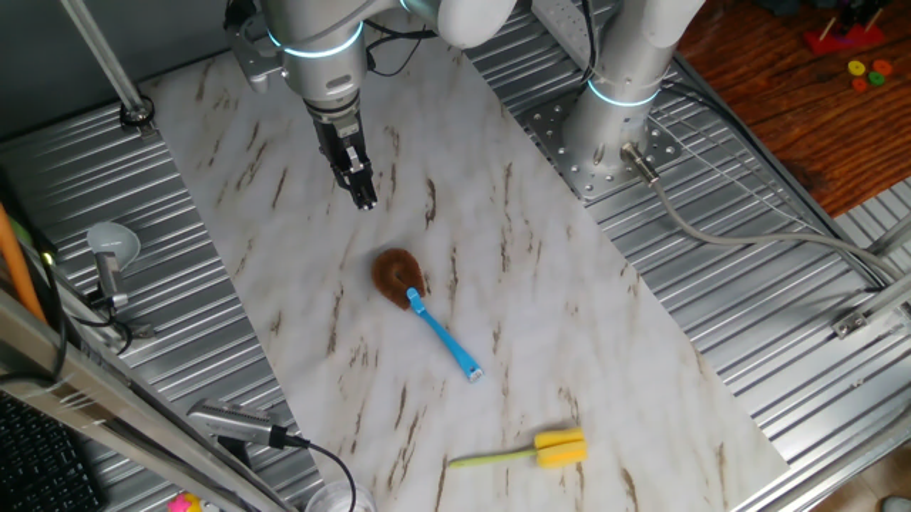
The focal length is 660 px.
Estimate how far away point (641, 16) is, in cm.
92.3
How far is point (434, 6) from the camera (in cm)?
62.2
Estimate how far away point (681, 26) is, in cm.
94.8
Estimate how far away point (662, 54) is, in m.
0.991
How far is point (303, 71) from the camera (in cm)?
70.6
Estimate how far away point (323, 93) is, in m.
0.733
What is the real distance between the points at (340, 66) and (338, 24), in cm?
5.6
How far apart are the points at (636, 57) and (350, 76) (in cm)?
48.0
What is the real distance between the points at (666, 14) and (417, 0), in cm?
42.9
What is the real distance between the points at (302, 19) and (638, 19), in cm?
51.5
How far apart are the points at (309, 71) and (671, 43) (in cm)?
56.3
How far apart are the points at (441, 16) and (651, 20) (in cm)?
42.1
